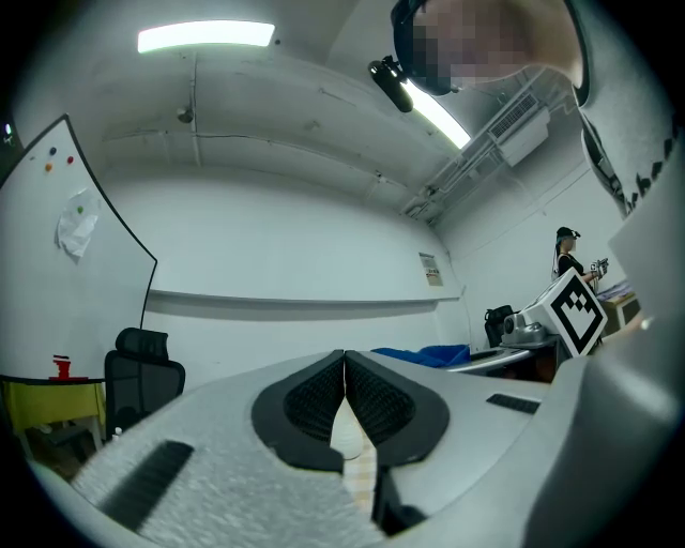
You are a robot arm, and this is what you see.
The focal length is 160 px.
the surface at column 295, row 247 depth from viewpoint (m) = 1.50
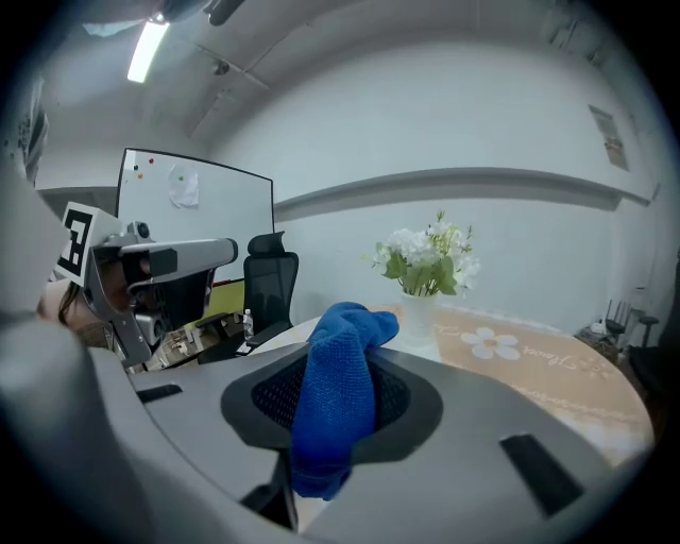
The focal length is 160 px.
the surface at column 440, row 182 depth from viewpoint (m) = 0.92
